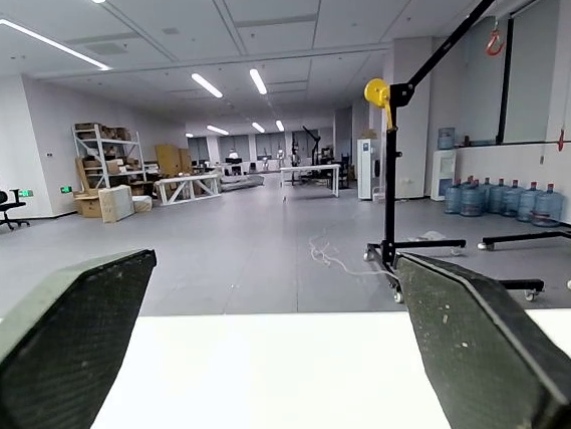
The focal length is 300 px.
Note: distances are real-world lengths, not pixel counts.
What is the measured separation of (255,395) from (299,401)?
4.5 cm

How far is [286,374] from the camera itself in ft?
1.05

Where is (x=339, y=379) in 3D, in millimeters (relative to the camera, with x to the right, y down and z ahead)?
(56, 171, 307)

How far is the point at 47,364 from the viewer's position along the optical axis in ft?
0.17

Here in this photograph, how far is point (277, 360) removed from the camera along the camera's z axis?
0.34 m

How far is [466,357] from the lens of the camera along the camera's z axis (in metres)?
0.06

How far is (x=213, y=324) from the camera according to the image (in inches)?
16.81

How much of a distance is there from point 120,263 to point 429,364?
8.3 centimetres

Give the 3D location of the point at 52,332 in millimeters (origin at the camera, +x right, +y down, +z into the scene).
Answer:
(-42, 21, 53)

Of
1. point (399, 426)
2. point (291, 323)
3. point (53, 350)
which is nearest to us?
point (53, 350)

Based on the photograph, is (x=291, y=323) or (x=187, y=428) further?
(x=291, y=323)

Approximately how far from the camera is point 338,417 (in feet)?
0.86

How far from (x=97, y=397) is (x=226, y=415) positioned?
0.829 feet

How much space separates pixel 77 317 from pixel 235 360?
0.32 m

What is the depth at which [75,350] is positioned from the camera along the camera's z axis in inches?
2.31

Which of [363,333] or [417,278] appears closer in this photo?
[417,278]

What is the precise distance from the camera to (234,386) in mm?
306

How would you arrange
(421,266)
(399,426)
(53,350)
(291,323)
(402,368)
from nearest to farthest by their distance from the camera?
1. (53,350)
2. (421,266)
3. (399,426)
4. (402,368)
5. (291,323)

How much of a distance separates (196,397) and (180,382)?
33 millimetres

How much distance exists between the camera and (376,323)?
0.41 metres

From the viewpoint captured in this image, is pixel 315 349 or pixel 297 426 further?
pixel 315 349

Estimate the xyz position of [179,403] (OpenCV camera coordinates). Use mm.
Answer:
(-105, 186, 288)
